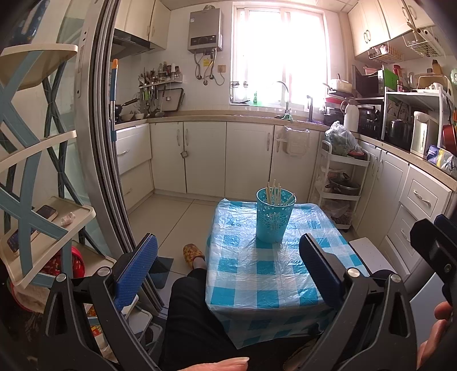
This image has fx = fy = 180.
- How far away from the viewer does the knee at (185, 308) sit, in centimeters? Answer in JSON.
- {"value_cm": 33.1}
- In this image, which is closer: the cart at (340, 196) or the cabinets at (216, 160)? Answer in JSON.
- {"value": "cart"}
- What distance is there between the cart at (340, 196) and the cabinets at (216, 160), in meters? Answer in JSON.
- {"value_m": 1.005}
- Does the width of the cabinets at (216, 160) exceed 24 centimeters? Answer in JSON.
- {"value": true}
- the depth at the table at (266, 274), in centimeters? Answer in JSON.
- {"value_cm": 43.6}
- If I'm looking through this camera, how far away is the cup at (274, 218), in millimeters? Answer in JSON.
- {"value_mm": 509}
